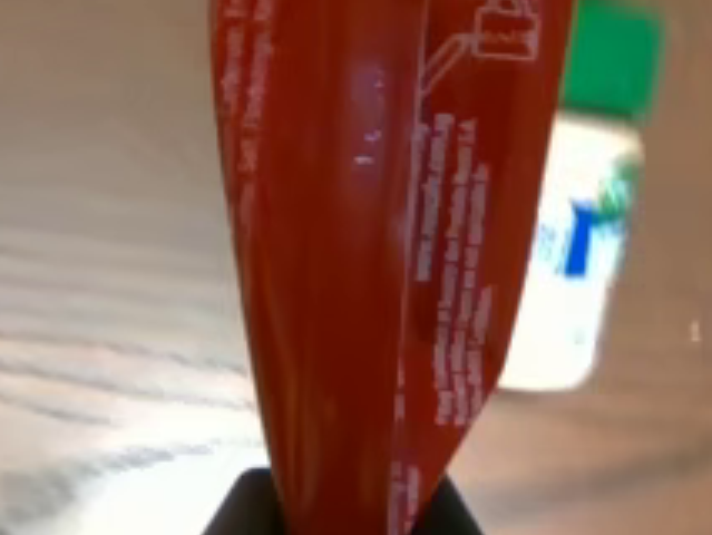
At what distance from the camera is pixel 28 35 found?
25.7 centimetres

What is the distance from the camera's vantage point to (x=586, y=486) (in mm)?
308

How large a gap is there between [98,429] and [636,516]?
0.149 m

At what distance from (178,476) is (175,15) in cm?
11.9

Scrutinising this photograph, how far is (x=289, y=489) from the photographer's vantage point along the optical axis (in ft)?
0.266

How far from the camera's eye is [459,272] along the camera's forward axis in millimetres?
82

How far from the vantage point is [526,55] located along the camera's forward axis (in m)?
0.081

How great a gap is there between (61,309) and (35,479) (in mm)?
46

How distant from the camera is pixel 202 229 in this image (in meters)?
0.275

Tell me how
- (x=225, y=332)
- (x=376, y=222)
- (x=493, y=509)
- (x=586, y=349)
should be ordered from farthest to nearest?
(x=493, y=509) → (x=225, y=332) → (x=586, y=349) → (x=376, y=222)

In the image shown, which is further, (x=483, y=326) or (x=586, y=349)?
(x=586, y=349)

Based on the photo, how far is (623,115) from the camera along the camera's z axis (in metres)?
0.221

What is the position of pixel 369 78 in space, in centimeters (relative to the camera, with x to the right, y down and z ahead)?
(0.1, -1.4, 7.7)

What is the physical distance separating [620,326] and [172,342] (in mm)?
119

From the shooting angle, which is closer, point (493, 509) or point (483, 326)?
point (483, 326)

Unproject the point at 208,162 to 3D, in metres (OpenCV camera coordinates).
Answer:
(-0.037, -0.027, 0.271)

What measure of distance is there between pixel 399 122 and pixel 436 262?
0.43 inches

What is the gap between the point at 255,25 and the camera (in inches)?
3.05

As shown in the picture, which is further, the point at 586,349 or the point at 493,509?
the point at 493,509

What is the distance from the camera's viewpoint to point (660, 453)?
0.309 m

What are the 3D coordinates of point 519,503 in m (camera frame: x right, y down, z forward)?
(0.044, 0.063, 0.307)

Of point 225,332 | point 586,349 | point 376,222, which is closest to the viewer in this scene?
point 376,222
